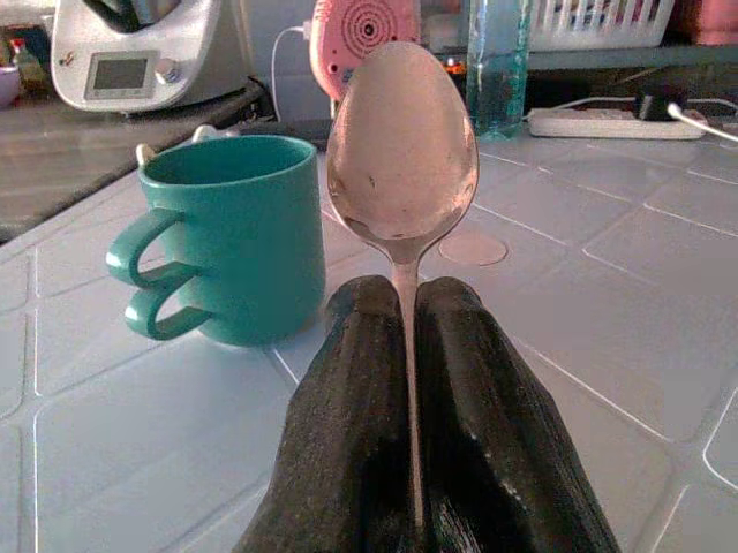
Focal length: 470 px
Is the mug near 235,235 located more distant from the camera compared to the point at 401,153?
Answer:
yes
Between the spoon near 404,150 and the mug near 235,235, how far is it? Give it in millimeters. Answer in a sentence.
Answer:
The actual distance between the mug near 235,235 and the spoon near 404,150 is close to 91 millimeters.
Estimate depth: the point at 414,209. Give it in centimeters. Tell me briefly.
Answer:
The point at 414,209 sits 12.3 centimeters from the camera.
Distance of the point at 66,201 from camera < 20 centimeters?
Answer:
no
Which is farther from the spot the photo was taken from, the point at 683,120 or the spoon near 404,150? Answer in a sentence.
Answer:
Measured from the camera, the farther of the point at 683,120 and the spoon near 404,150 is the point at 683,120.
